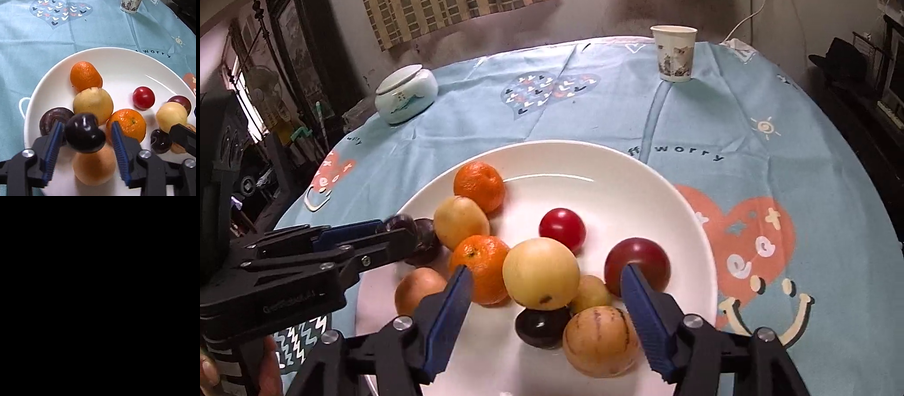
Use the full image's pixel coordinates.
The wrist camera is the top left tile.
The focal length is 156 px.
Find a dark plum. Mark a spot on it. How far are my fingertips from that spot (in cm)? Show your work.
Where the fingertips would meet: pixel (85, 125), depth ≈ 13.1 cm
Dark plum: pixel (83, 134), depth ≈ 10.9 cm
Ahead = object depth - fingertip depth = 10.9 - 13.1 = -2.2 cm
Right of the fingertips ≈ -0.1 cm
Down from the fingertips ≈ 0.1 cm
Distance = sqrt(ahead^2 + right^2 + down^2) = sqrt((-2.2)^2 + (-0.1)^2 + 0.1^2) = 2.2 cm
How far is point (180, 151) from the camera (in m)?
0.163
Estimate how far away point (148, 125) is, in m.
0.199
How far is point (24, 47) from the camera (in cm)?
25.6
